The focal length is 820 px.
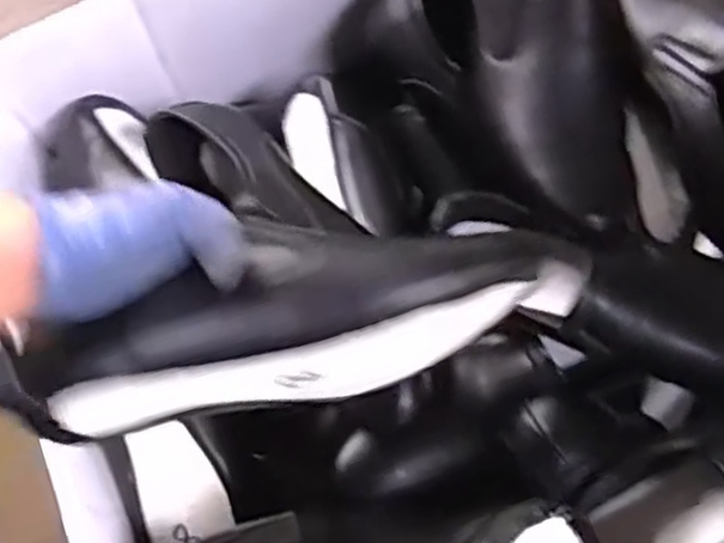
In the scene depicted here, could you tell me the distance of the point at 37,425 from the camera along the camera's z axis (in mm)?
437

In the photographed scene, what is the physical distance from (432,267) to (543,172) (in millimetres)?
165

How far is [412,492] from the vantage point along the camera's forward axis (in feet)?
2.024

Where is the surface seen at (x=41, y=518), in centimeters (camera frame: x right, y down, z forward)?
(-37.1, 28.6, 93.5)

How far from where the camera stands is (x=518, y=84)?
0.603 meters

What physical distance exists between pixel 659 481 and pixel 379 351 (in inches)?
10.79

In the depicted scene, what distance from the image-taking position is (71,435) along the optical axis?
1.474ft

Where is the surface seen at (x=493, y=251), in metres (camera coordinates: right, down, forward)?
(0.074, -0.010, 0.466)

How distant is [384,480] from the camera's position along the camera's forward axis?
62.5 cm

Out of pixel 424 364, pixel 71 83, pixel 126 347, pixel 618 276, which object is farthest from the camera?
pixel 71 83

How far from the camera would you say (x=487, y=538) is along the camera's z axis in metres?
0.411

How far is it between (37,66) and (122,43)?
70 millimetres

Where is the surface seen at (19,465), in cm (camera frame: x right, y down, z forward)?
(-38.7, 22.1, 91.9)

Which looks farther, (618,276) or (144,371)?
(618,276)

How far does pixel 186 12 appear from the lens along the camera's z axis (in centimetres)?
70.1

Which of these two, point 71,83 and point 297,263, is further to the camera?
point 71,83

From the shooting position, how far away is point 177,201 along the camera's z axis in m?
0.415

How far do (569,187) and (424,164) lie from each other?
14.8cm

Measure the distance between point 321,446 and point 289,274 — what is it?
234 mm

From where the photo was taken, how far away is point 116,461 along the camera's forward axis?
2.027 feet

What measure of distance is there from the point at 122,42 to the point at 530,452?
46.7 cm

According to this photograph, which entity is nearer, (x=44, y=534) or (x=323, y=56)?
(x=323, y=56)

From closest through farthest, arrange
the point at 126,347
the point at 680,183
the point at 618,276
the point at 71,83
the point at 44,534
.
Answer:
the point at 126,347
the point at 618,276
the point at 680,183
the point at 71,83
the point at 44,534
